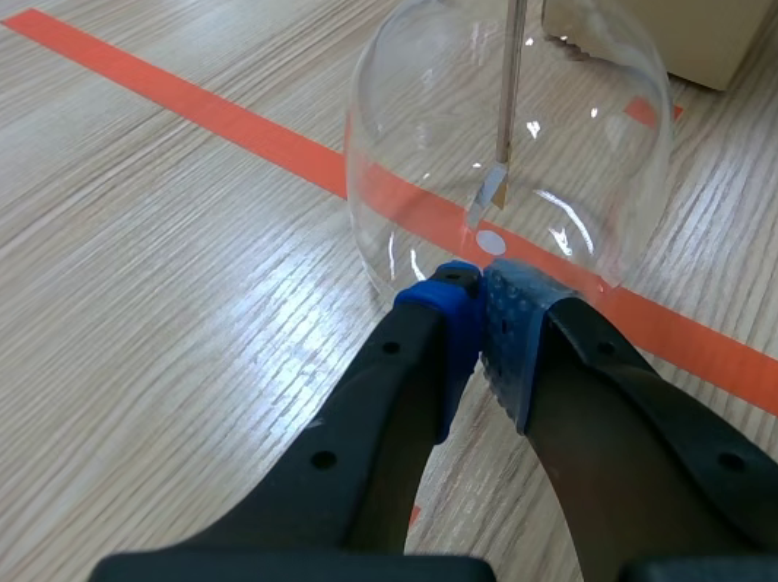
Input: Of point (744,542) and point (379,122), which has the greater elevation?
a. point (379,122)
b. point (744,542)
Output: b.
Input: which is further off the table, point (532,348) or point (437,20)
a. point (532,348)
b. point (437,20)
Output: b.
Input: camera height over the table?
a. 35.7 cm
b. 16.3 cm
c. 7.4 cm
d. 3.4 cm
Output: b.
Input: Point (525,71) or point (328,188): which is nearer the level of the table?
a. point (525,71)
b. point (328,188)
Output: b.
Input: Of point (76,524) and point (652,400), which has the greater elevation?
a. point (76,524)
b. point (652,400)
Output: b.
